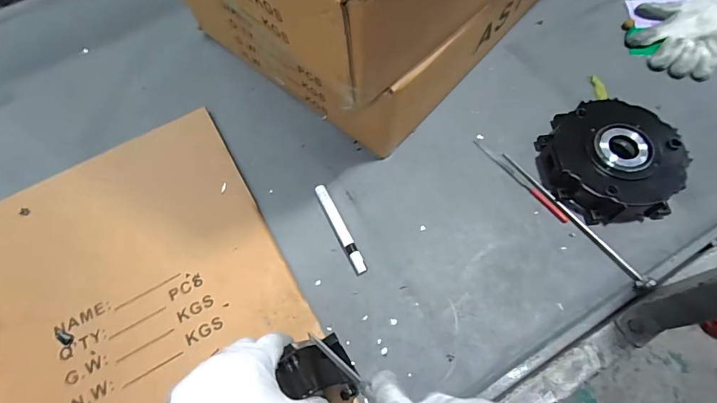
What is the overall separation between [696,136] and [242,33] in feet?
2.314

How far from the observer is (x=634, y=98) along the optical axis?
25.70 inches

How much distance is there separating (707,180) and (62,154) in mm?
983

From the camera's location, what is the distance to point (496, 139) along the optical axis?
63.2 cm

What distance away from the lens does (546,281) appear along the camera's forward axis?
0.542 m

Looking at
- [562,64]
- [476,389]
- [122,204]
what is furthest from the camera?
[562,64]

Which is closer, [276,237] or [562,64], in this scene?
[276,237]

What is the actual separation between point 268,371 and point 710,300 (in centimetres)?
43.8

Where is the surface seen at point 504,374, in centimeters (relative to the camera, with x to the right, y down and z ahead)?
(17.5, 20.8, 49.1)

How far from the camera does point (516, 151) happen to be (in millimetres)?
619

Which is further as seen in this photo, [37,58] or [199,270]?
[37,58]

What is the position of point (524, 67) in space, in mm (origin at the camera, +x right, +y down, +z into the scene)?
(282, -228, 693)

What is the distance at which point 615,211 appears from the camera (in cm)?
54.9

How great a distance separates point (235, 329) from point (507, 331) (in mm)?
344

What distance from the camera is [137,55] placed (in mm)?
731

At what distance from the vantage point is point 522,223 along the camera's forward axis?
0.574 metres

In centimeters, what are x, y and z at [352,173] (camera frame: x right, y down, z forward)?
(-0.9, -4.3, 61.2)

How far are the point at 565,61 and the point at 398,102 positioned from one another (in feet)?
1.212

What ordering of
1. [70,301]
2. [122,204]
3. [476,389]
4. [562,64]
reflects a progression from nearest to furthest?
[476,389], [70,301], [122,204], [562,64]

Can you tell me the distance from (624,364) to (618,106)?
0.935m

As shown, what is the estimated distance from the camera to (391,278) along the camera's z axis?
542mm

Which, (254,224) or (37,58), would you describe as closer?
(254,224)

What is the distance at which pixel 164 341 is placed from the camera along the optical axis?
505 millimetres
